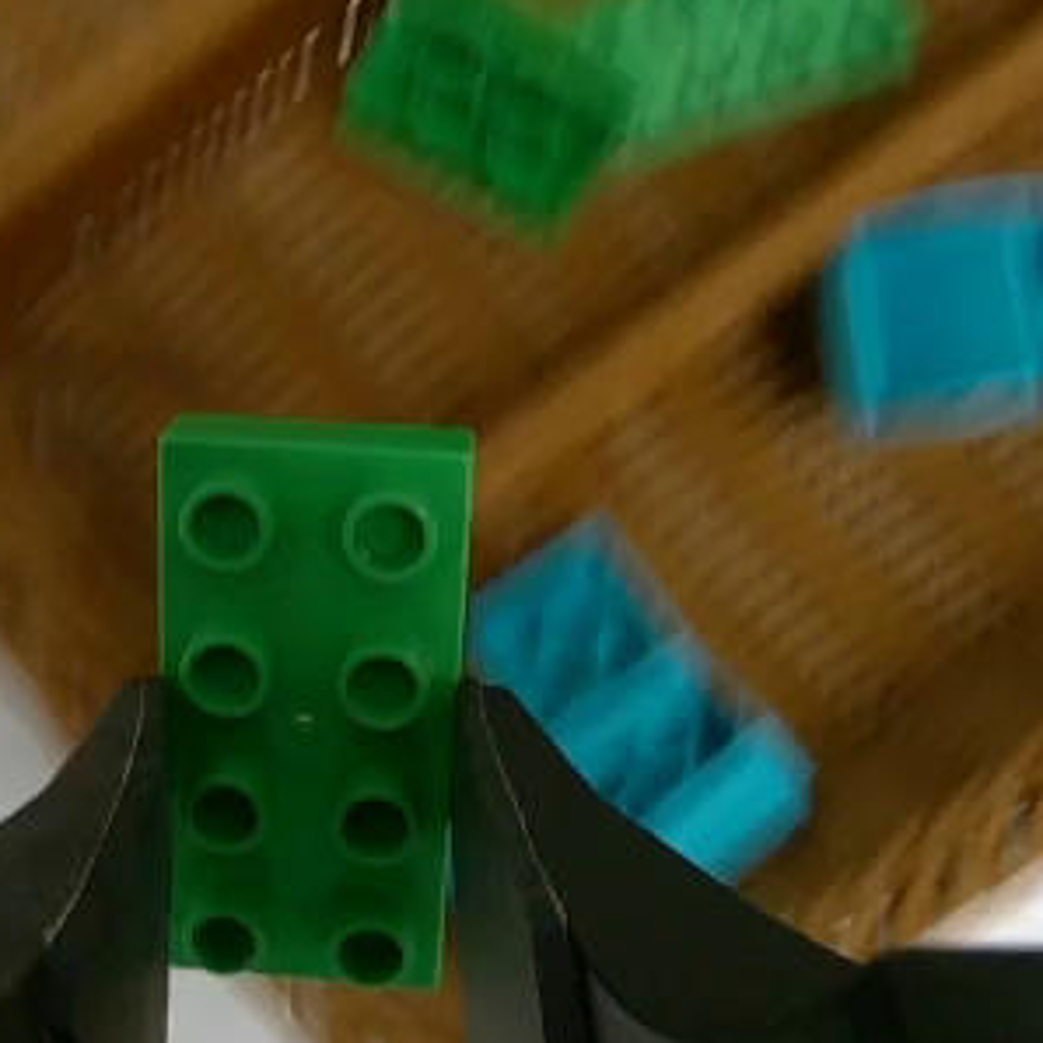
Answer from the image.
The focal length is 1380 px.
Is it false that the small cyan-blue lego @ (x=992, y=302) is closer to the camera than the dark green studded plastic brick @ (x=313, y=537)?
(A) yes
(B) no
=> (A) yes
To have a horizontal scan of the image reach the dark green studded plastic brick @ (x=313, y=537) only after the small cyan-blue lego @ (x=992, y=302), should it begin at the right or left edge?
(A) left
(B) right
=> (B) right
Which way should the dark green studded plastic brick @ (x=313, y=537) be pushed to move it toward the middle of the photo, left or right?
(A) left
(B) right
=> (B) right
